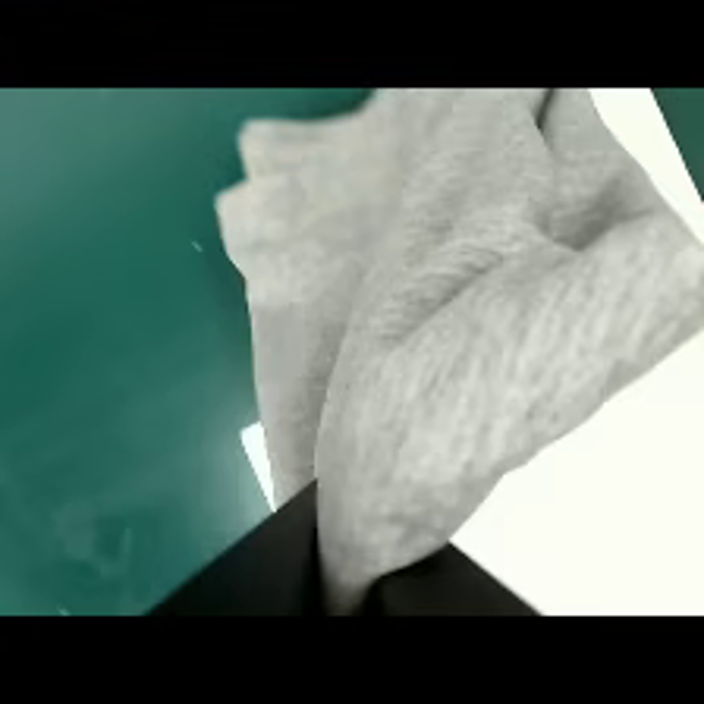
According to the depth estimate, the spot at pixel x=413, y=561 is 4.7 in from the camera.
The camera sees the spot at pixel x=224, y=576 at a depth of 4.6 in.
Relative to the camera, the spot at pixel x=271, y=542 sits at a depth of 5.1 in.
